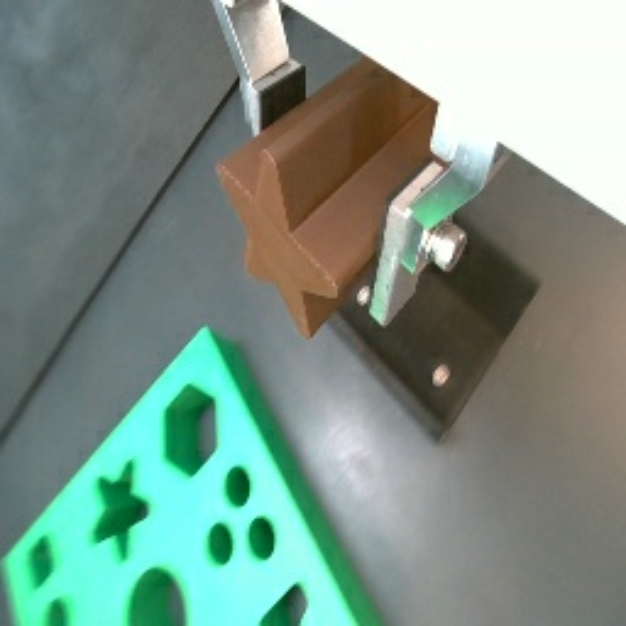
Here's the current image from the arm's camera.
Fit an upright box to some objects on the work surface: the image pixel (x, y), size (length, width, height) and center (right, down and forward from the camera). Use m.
black metal bracket: [441, 346], [0.106, 0.104, 0.064], [0.082, -0.004, 0.278] m

